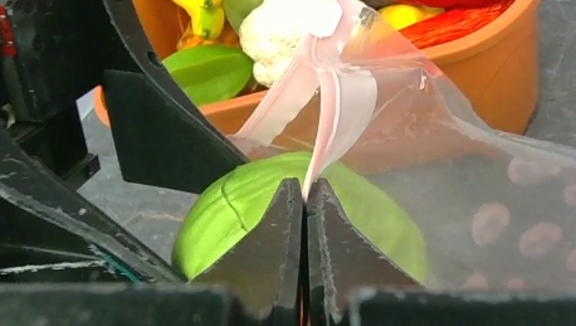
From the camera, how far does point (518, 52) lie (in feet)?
1.211

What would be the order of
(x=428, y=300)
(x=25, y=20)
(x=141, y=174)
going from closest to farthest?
(x=428, y=300) < (x=25, y=20) < (x=141, y=174)

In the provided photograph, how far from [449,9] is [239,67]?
19.6cm

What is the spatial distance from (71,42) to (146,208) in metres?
0.413

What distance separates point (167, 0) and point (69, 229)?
46.3 centimetres

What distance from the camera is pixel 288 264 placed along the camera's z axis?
8.8 centimetres

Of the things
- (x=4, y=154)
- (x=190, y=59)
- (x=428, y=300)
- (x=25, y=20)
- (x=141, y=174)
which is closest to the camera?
(x=428, y=300)

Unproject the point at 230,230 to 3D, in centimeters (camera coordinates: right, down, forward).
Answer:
(-1.8, 2.2, 18.0)

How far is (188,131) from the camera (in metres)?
0.245

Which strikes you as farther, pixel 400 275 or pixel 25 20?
pixel 25 20

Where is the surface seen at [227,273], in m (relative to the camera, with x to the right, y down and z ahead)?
(-0.009, 0.017, 0.086)

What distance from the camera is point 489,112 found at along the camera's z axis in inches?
16.09

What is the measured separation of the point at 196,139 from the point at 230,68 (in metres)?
0.268

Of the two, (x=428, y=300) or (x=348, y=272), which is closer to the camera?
(x=428, y=300)

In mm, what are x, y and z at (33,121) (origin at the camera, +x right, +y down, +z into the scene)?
(-101, -17, 219)

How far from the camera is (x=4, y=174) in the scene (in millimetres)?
168

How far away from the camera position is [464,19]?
40.7cm

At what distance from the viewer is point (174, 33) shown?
594 mm

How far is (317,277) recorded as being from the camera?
0.084 metres

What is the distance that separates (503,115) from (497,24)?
4.20 inches

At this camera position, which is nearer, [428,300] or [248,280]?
[428,300]

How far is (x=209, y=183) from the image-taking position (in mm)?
255
